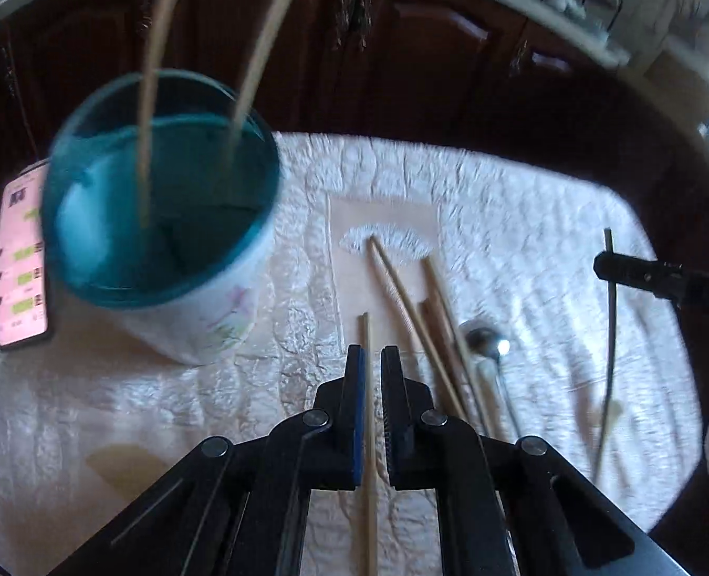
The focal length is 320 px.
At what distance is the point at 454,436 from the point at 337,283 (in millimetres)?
180

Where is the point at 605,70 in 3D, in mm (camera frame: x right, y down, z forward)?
(739, -647, 574)

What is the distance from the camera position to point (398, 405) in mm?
90

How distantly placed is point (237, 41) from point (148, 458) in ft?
2.221

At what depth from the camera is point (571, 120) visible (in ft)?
2.462

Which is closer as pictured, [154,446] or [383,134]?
[154,446]

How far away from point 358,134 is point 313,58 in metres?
0.237

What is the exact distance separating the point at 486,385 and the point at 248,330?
0.177 meters

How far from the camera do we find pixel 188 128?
147 mm

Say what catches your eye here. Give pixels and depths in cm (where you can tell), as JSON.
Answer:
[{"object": "thin wooden chopstick", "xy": [369, 462]}, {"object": "quilted white table", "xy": [532, 210], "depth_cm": 31.1}, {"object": "phone", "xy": [20, 262]}, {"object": "metal spoon", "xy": [485, 344], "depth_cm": 24.4}, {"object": "white cup", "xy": [201, 315], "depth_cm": 12.3}]

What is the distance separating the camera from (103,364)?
0.169m

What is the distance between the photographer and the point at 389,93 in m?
0.648

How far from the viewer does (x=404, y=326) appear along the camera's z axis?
0.237m

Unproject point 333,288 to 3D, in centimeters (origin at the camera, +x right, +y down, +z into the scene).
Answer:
(-1.6, 0.0, 24.2)

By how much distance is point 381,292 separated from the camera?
249mm

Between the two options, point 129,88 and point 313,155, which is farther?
point 313,155

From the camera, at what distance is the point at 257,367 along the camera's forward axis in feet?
0.659

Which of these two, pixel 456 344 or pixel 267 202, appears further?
pixel 456 344
